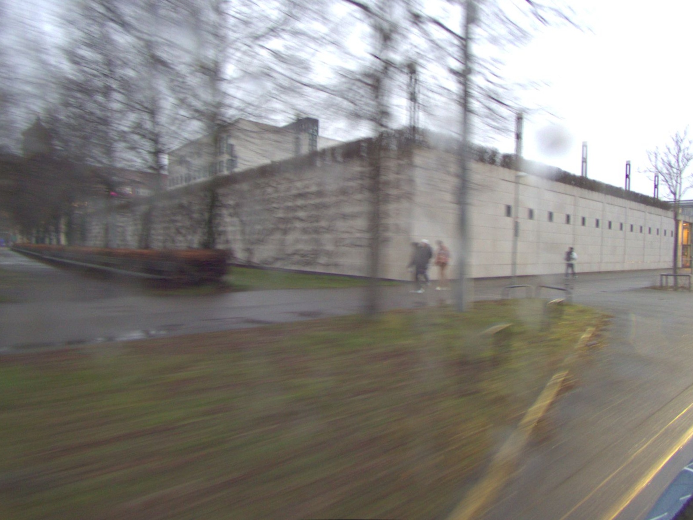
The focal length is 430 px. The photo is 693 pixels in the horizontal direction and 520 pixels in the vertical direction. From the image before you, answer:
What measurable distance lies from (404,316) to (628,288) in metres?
13.5

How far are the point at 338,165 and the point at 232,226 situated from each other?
26042mm

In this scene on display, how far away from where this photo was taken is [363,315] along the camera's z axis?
24.4ft

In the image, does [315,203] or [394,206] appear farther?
[315,203]

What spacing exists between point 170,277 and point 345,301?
17.3 feet

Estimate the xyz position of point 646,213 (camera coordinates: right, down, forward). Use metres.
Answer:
(25.45, -3.78, 35.98)

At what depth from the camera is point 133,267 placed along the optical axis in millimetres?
15798

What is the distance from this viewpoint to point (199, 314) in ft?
28.9

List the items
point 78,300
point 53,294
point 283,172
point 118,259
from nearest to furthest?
point 78,300, point 53,294, point 118,259, point 283,172

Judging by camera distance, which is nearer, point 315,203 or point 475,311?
point 475,311

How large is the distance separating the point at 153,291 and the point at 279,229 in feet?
48.3

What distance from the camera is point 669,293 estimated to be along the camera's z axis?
15.8m

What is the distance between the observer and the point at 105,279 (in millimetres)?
15571

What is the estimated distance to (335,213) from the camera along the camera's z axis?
70.6 ft

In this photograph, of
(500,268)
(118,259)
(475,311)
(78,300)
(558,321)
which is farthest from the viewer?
(500,268)

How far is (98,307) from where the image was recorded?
9.03m

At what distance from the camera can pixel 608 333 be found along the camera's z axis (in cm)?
757

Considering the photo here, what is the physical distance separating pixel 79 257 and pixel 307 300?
17813mm

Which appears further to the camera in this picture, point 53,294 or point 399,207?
point 399,207

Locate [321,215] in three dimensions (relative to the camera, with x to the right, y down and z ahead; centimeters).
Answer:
(-130, -224, 2235)

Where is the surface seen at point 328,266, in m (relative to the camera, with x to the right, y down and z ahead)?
(-0.88, 0.31, 21.85)

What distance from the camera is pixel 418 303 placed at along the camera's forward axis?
11.1 metres

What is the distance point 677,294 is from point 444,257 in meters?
8.73
